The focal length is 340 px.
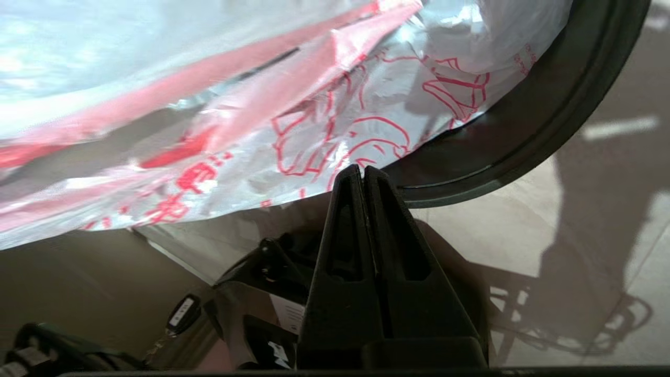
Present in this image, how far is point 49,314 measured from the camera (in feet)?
3.01

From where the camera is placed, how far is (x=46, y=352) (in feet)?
1.54

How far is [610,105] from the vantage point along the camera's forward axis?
38.1 cm

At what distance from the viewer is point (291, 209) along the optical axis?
2.259ft

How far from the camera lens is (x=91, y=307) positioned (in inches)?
37.90

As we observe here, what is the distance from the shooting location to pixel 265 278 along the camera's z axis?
0.48m

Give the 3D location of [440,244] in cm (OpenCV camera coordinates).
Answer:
(18.6, 10.0, 60.4)

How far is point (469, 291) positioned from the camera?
618mm

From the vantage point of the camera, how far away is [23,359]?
0.46 meters

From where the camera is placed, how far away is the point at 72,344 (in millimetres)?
480
